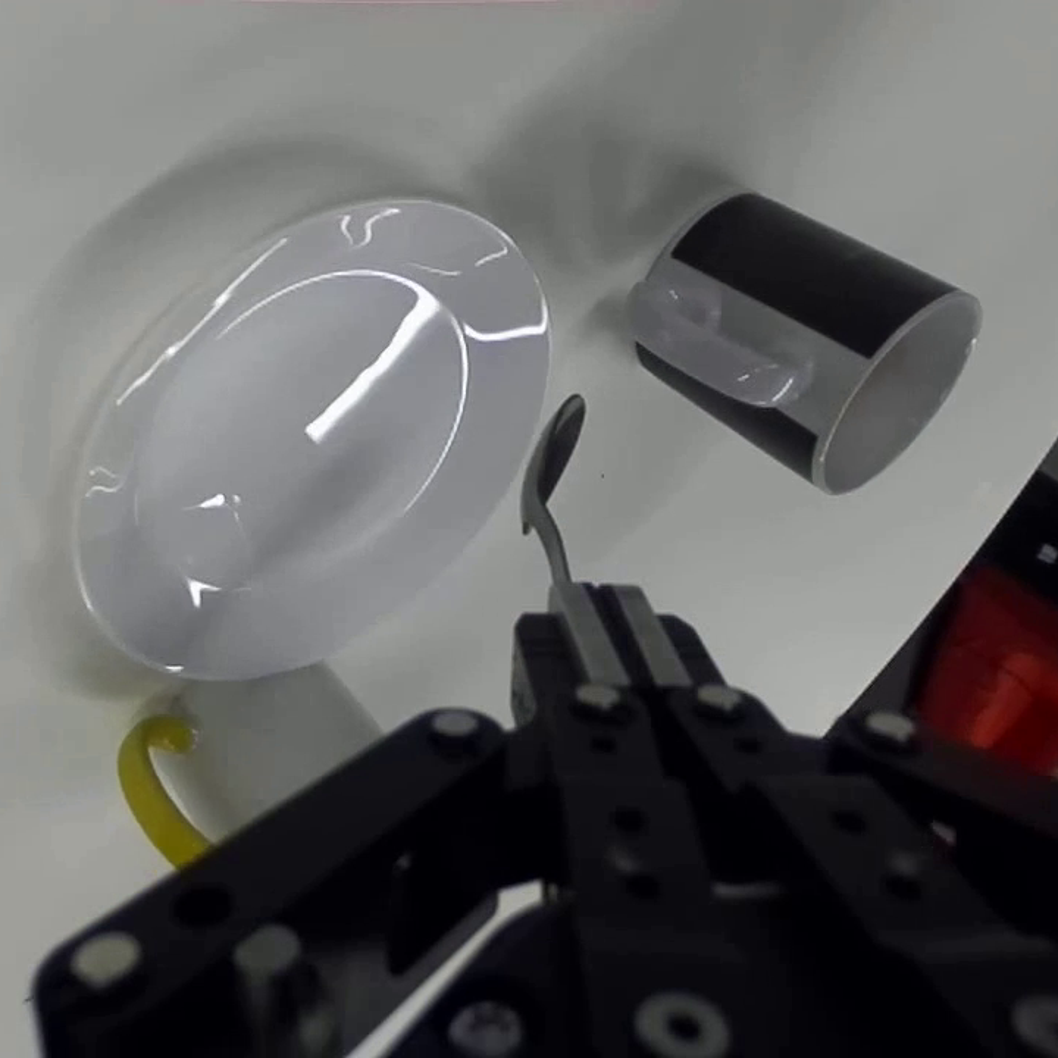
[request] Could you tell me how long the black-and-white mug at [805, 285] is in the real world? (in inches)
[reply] Around 5.2 in.
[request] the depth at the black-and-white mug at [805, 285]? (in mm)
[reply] Around 374 mm.
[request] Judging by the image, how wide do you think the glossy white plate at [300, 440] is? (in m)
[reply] Around 0.187 m.
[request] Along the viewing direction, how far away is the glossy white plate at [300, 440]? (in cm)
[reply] Around 34.6 cm.
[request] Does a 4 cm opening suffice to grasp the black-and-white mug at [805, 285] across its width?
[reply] No.
